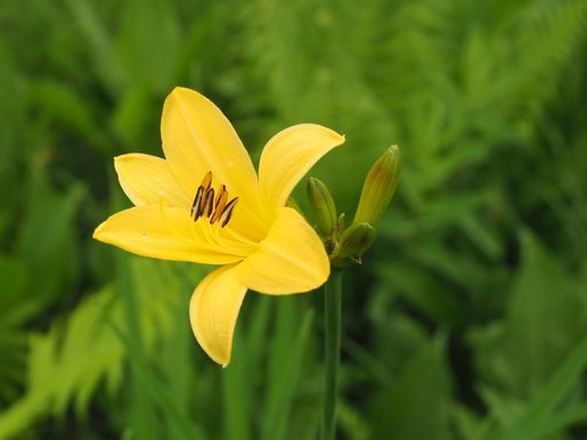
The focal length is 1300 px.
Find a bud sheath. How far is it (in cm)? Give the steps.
Location: (378, 187)
Endpoints: (365, 221), (396, 145)
Size in the image = √((396 − 365)² + (221 − 145)²) = 82 px
True size ≈ 2.7 cm
Depth = focal length × true size ÷ size in the image = 1300 × 2.7 ÷ 82 = 42.8 cm
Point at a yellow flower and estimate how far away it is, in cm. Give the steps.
Location: (221, 211)
Endpoints: (169, 95), (265, 293)
Size in the image = √((265 − 169)² + (293 − 95)²) = 220 px
True size ≈ 7.5 cm
Depth = focal length × true size ÷ size in the image = 1300 × 7.5 ÷ 220 = 44.3 cm
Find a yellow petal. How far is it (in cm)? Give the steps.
Location: (164, 236)
Endpoints: (100, 223), (244, 253)
Size in the image = √((244 − 100)² + (253 − 223)²) = 147 px
True size ≈ 5.0 cm
Depth = focal length × true size ÷ size in the image = 1300 × 5.0 ÷ 147 = 44.2 cm
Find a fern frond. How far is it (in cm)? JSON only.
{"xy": [79, 356], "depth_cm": 73.7}
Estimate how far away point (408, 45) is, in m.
0.97
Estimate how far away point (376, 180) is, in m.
0.42
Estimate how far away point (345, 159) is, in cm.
83.3
